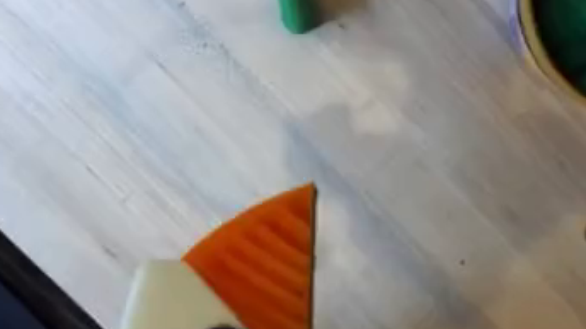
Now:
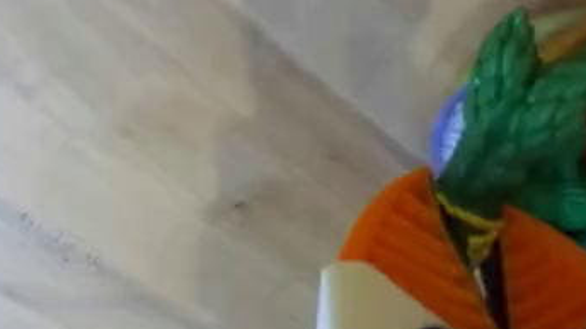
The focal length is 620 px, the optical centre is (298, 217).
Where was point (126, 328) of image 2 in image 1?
[236, 111]
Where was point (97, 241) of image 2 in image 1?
[229, 35]
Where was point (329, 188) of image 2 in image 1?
[415, 22]
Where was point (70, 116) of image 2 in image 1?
out of view
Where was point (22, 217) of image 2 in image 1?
[181, 6]
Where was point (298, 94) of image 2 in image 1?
out of view
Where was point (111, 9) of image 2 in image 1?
out of view
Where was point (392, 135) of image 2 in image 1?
out of view
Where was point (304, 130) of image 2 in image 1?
out of view
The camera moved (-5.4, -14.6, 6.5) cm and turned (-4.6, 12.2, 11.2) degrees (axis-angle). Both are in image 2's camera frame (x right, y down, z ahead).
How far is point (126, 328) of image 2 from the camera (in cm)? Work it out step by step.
Same point in image 1: (236, 111)
Lens distortion: small
Without the rotation = (236, 111) rotated by (4.6, -12.2, -11.2) degrees = (70, 81)
Shift in y = 81 − 328 = -247 px
Pixels from centre = 81 − 217 = -136 px
Depth = (focal length × move down − pixels from centre × move ahead) ÷ shift = (620 × (-14.6) − (-136) × 6.5) ÷ (-247) = (-9052 − (-884)) ÷ (-247) = -8168 ÷ (-247) = 33.1 cm
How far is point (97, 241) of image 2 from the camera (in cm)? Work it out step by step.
Same point in image 1: (229, 35)
Lens distortion: small
Without the rotation = (229, 35) rotated by (4.6, -12.2, -11.2) degrees = (44, 0)
Shift in y = 0 − 241 = -241 px
Pixels from centre = 0 − 217 = -217 px
Depth = (focal length × move down − pixels from centre × move ahead) ÷ shift = (620 × (-14.6) − (-217) × 6.5) ÷ (-241) = (-9052 − (-1410.5)) ÷ (-241) = -7641.5 ÷ (-241) = 31.7 cm
